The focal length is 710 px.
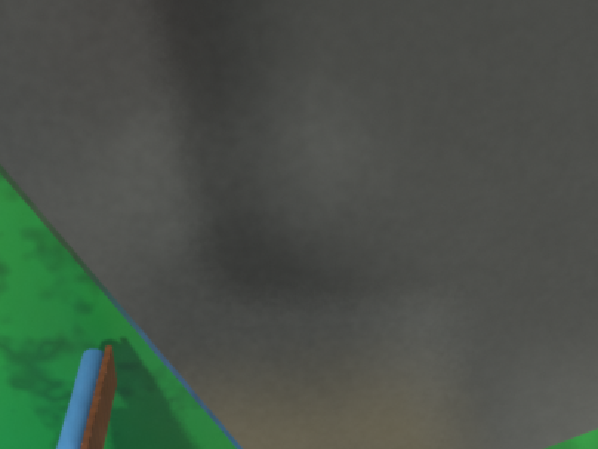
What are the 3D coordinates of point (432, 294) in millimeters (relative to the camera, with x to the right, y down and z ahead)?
(10, 5, 54)

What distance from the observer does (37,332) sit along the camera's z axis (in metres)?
0.166

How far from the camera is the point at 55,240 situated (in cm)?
15.2

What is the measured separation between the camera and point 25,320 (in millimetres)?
164

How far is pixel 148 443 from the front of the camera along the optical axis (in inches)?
7.52

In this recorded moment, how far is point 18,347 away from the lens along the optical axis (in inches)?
6.62

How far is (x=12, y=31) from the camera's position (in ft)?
0.131

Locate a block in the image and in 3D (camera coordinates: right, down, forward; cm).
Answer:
(370, 132), at (0.5, -0.6, 4.6)

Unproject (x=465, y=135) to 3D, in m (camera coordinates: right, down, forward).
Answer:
(0.011, -0.006, 0.047)

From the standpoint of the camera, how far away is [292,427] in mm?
61

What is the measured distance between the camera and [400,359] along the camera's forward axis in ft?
0.190
